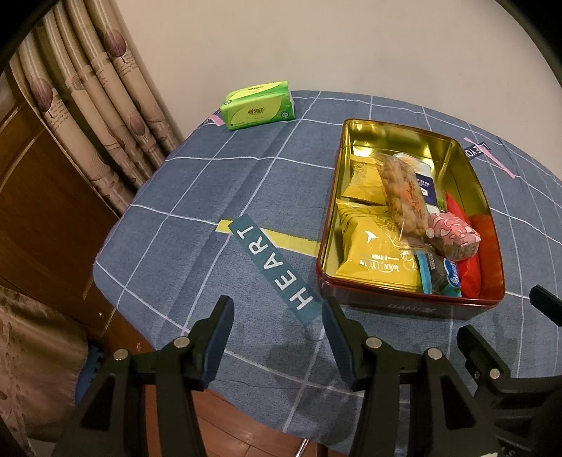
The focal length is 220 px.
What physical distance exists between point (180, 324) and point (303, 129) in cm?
34.5

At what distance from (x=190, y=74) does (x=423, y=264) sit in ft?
2.512

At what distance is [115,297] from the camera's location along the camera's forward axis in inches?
9.13

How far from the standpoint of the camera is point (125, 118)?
536 mm

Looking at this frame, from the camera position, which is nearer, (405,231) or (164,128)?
(405,231)

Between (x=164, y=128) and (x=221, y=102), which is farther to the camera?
(x=164, y=128)

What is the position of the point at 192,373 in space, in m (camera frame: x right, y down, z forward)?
(-0.030, 0.046, 0.062)

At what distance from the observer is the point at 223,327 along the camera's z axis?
9.3cm

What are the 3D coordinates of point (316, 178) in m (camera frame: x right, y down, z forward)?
(0.051, -0.082, 0.267)

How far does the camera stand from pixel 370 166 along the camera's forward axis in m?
0.239

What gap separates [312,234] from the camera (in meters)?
0.225

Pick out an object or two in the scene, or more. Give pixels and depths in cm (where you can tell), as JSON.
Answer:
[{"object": "yellow pack", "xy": [376, 253], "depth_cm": 14.8}, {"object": "green tissue pack", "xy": [258, 105], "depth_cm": 33.9}, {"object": "red pack", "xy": [469, 277]}, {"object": "pink-wrapped block", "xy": [453, 236], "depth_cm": 12.6}, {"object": "wooden door", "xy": [42, 211]}]

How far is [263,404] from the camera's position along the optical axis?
145 mm

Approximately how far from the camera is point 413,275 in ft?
0.458

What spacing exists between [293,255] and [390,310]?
10.9cm

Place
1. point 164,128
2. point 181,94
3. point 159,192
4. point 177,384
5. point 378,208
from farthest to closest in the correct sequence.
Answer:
point 164,128 → point 181,94 → point 159,192 → point 378,208 → point 177,384

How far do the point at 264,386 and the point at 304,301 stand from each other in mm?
85

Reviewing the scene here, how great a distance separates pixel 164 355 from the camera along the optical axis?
0.064 m
